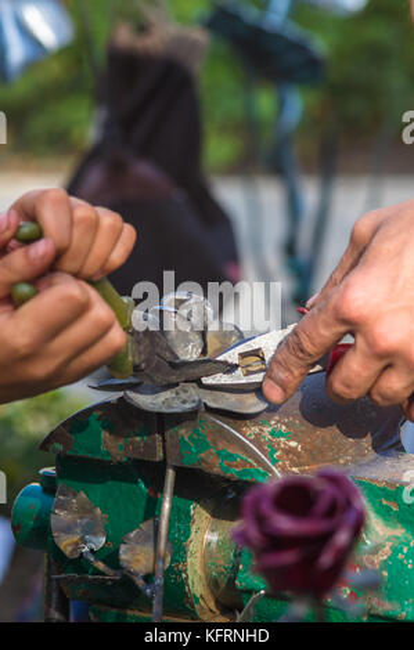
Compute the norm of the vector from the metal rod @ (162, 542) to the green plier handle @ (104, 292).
~0.149 m
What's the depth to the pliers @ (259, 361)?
~0.717 m
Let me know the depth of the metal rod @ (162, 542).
~0.656 m
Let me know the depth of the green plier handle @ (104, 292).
~0.641 m
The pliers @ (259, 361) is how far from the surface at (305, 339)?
~0.039 m
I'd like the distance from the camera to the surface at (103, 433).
~0.694 m
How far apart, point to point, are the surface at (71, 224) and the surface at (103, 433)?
~0.141 m
